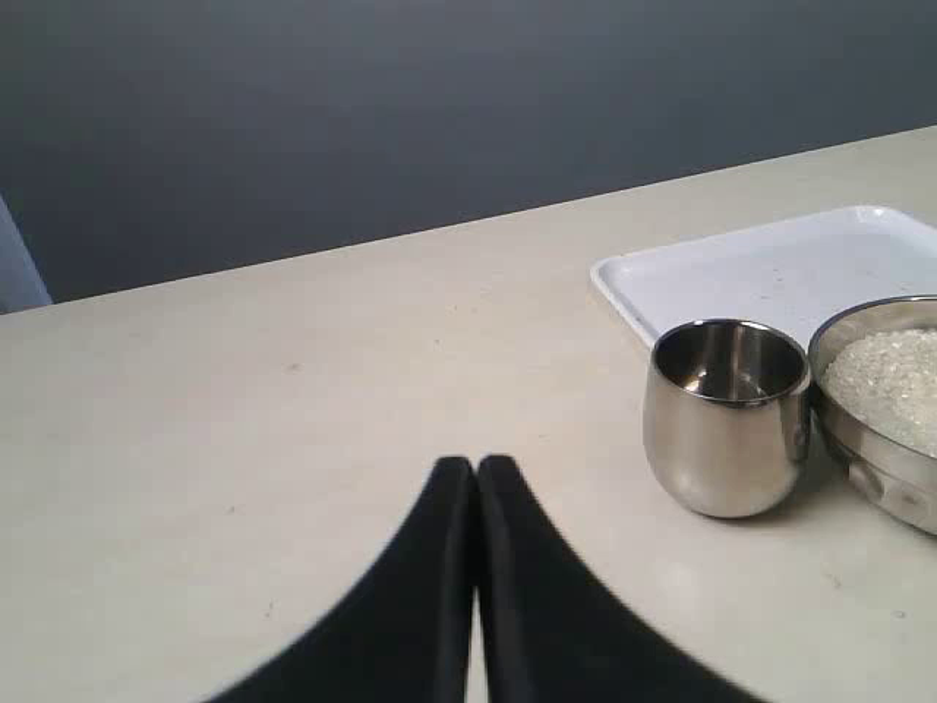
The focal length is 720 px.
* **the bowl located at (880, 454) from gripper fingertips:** 272 millimetres
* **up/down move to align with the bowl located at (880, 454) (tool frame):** Down 97 millimetres
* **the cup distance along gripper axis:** 187 millimetres
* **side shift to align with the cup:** Right 116 millimetres
